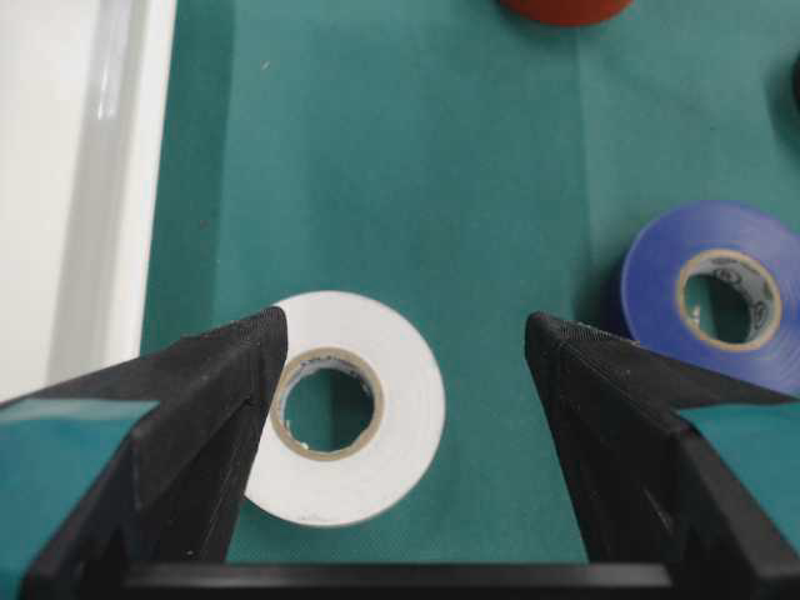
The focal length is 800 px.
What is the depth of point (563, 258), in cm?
29.5
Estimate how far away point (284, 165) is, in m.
0.303
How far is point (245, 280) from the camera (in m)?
0.287
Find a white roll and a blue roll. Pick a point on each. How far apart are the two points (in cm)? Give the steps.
White roll: pixel (351, 334), depth ≈ 26.1 cm
Blue roll: pixel (729, 243), depth ≈ 27.7 cm
Gap across the image ≈ 13.5 cm
Depth gap = 27.7 - 26.1 = 1.6 cm
Total distance = sqrt(gap across the image^2 + depth gap^2) = sqrt(13.5^2 + 1.6^2) = 13.6 cm
